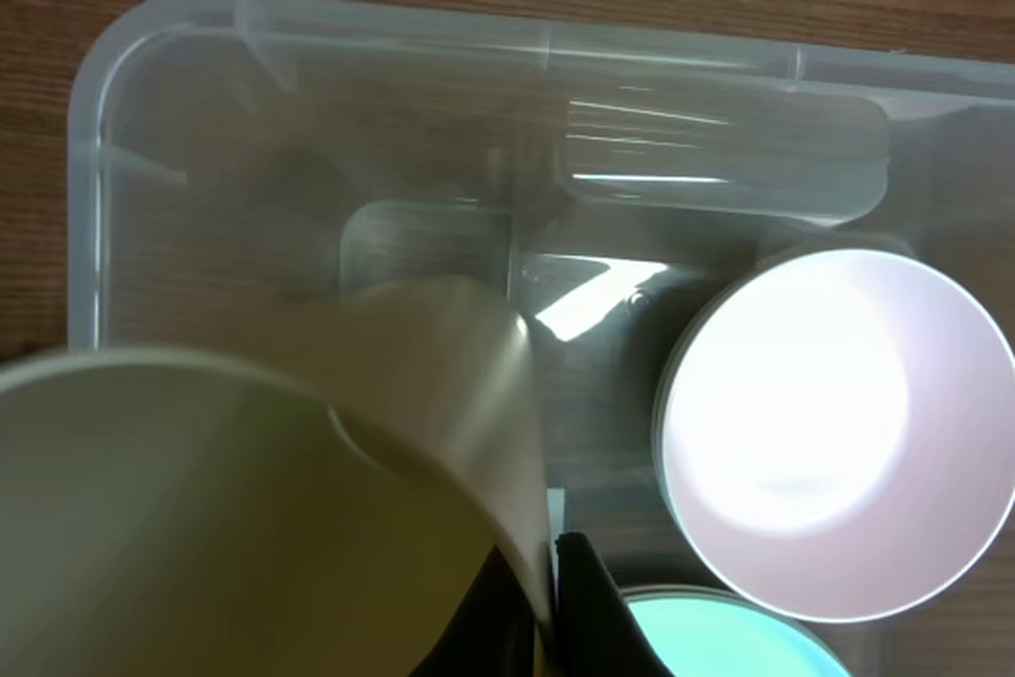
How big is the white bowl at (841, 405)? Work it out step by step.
Actual span ≈ 12.3 cm
Edge pixels: (677, 519), (1012, 352)
Span in the image = sqrt((1012 - 677)^2 + (519 - 352)^2) = 374 px
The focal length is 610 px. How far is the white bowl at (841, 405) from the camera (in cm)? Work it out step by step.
Distance from the camera = focal length * actual span / span in the image = 610 * 12.3 / 374 = 20.1 cm
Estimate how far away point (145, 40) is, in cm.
11.0
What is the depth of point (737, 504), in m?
0.221
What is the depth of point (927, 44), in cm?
26.1
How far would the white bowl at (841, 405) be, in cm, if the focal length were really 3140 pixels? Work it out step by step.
Distance from the camera = focal length * actual span / span in the image = 3140 * 12.3 / 374 = 103.3 cm
